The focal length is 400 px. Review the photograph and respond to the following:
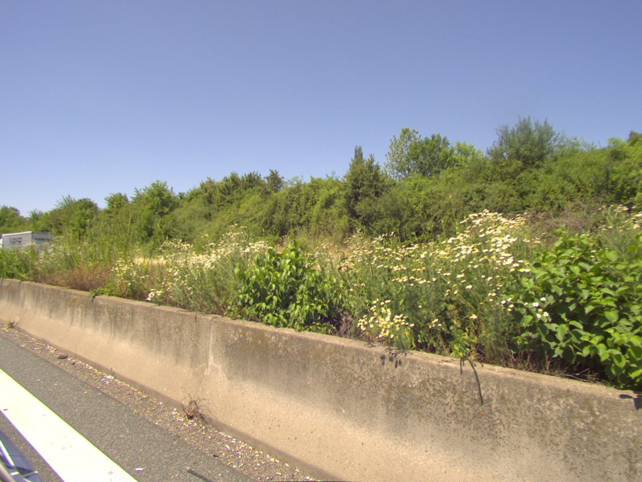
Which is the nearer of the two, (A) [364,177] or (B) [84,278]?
(B) [84,278]

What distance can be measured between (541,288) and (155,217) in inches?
2400

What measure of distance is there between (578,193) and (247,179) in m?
32.9

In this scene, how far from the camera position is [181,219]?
46.6 meters

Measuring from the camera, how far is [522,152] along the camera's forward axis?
1048 inches

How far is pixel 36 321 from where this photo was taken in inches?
262

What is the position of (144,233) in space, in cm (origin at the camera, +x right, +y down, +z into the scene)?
(-2333, -94, 5243)

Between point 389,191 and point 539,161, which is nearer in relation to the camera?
point 539,161

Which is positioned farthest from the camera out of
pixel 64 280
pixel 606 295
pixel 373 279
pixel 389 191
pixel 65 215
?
pixel 65 215

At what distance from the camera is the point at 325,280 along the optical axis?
3607mm

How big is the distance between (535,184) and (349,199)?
1381 centimetres

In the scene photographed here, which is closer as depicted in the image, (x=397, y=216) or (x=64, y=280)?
(x=64, y=280)

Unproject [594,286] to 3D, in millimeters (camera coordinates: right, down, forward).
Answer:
(1477, 239, 2194)

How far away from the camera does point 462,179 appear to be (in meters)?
30.2

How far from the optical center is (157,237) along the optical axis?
47.9m

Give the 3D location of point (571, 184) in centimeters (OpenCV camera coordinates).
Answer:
(1468, -322, 2375)

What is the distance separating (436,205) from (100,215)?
63.7 m

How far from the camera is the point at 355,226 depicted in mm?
28675

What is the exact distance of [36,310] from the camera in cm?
688

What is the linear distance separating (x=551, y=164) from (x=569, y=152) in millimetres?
1325

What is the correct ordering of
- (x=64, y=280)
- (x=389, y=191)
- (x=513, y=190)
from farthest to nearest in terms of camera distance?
(x=389, y=191) > (x=513, y=190) > (x=64, y=280)

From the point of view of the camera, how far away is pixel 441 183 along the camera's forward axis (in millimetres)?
31982

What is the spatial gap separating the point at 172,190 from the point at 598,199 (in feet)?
178
